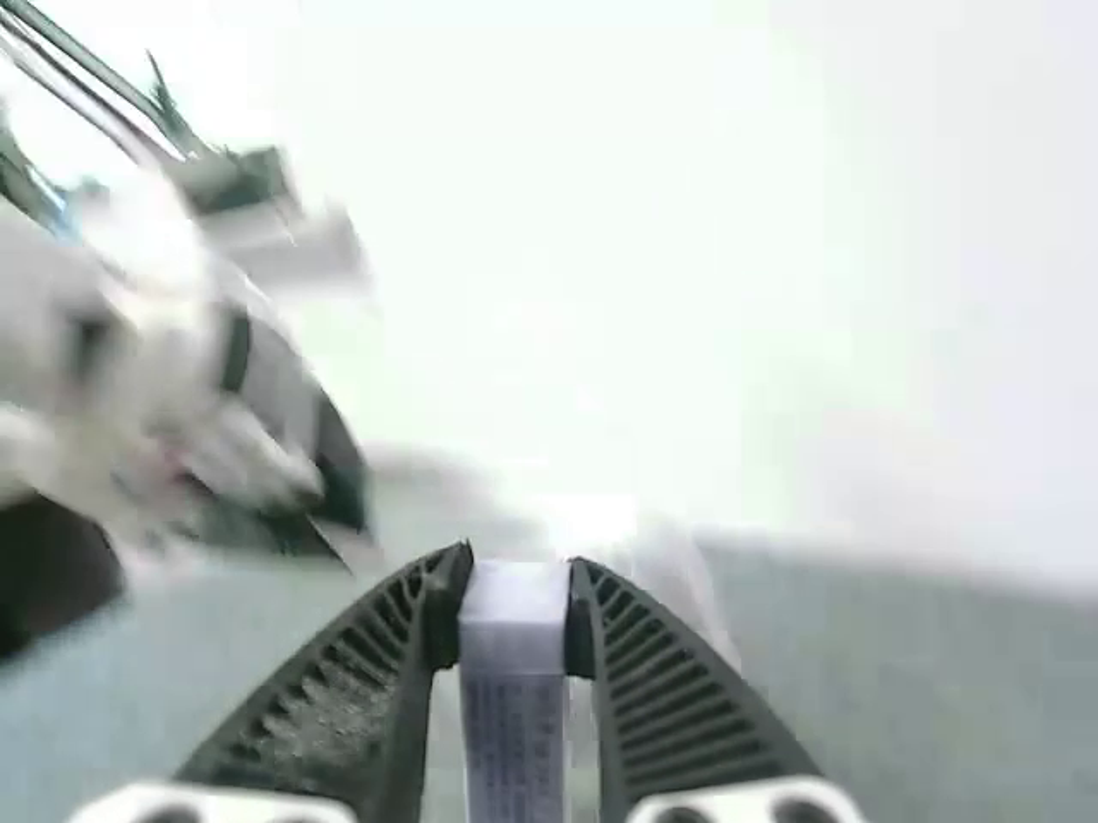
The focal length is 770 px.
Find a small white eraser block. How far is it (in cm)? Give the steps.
Pixel: (513, 660)
Endpoints: (460, 691), (568, 691)
Size in the image = 568 - 460 = 108 px
Physical size: about 1.7 cm
Depth = focal length * physical size / size in the image = 770 * 1.7 / 108 = 12.1 cm
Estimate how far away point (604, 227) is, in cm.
55.2
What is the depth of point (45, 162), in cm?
128.8
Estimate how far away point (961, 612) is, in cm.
47.5
